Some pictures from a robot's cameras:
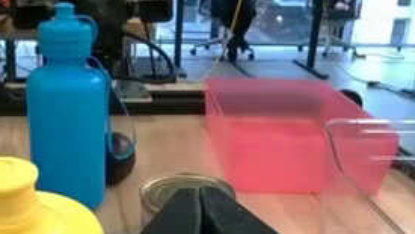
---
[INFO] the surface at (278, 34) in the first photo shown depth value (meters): 4.9
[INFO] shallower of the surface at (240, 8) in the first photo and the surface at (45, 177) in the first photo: surface at (45, 177) in the first photo
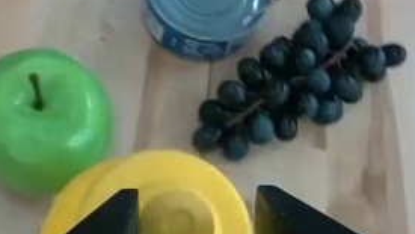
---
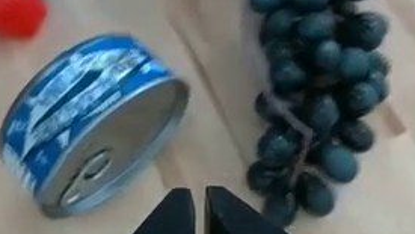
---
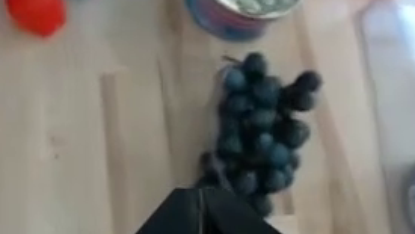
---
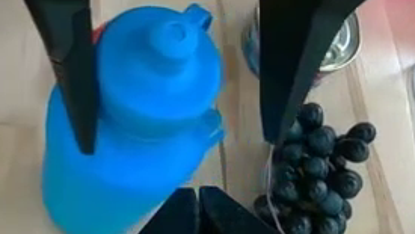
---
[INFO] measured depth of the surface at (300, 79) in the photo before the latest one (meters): 0.4
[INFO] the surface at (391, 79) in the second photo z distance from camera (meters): 0.4
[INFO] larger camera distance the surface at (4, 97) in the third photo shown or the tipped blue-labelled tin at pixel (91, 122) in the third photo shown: surface at (4, 97) in the third photo shown
